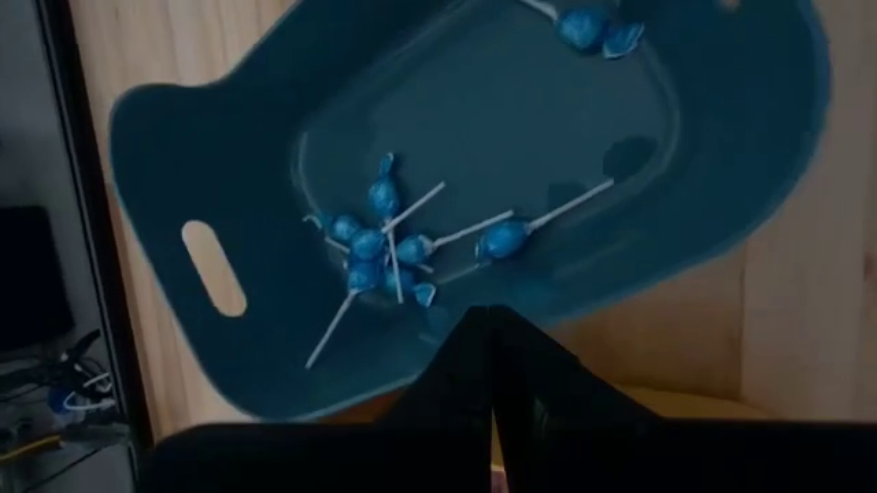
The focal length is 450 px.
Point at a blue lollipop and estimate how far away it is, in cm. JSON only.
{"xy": [503, 238], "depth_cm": 25.3}
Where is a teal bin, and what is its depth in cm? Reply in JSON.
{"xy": [443, 81], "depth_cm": 26.5}
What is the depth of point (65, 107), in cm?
40.7
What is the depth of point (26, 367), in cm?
216.5
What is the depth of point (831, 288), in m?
0.211
